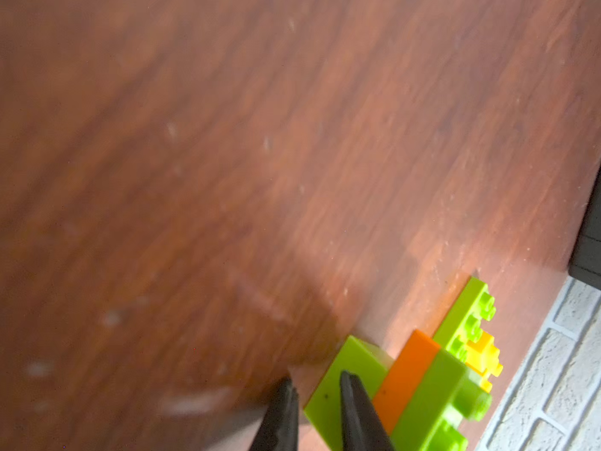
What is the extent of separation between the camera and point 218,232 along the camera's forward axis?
0.06 meters

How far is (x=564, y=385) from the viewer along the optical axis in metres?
0.51

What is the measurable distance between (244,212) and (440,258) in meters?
0.11

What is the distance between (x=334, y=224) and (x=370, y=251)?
0.074ft

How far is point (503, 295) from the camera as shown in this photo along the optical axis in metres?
0.24

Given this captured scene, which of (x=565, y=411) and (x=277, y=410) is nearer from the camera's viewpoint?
(x=277, y=410)

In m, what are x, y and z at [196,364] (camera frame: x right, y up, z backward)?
(-0.025, -0.032, -0.073)

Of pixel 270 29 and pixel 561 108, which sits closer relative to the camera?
pixel 270 29

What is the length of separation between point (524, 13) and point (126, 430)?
17.9 centimetres

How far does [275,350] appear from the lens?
0.289ft

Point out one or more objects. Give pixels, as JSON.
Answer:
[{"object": "bottom green brick", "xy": [335, 384]}]

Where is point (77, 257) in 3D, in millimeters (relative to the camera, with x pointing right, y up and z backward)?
(-37, -5, -51)

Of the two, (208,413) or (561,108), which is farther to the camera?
(561,108)

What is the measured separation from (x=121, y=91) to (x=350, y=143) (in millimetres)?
51

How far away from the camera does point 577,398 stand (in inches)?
19.33

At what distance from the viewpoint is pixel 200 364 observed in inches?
2.90

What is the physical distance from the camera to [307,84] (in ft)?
0.21

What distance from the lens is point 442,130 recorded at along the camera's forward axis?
0.327ft
